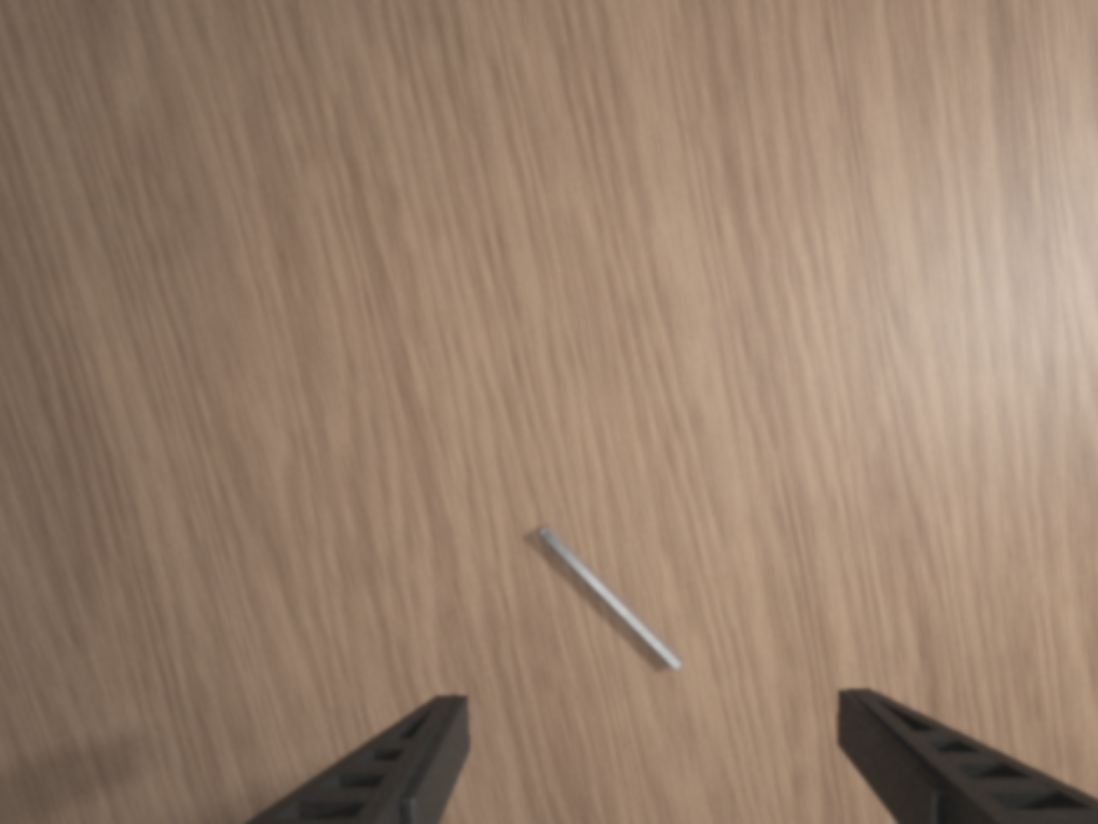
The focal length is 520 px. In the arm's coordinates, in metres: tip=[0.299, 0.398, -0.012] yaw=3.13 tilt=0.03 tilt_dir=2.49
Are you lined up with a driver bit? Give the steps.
Driver bit: pixel (612, 598)
Going straight down, the gripper lands at: (629, 610)
Offset right in the picture ≈ -0.006 m
Offset up in the picture ≈ 0.005 m
Picture right, in the arm's axes = (cos(yaw), sin(yaw)) = (cos(3.13), sin(3.13)) = (-1.000, 0.012)
Picture up, in the arm's axes = (-sin(yaw), cos(yaw)) = (-0.012, -1.000)
Move = offset right × picture right + offset up × picture up = -0.006 × (-1.000, 0.012) + 0.005 × (-0.012, -1.000) = (0.006, -0.005) m
New position = tip + move = (0.299, 0.398) + (0.006, -0.005) = (0.305, 0.393) m
Distance to move = √(0.006² + (-0.005)²) = 0.008 m
Lined up (within 0.02 m)? 0.008 < 0.02, so yes
